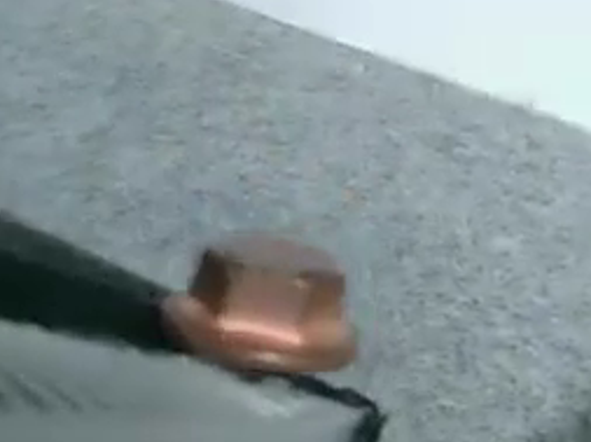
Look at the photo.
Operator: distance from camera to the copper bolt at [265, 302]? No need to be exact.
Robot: 5 in
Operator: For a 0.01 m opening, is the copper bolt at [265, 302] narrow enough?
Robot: no
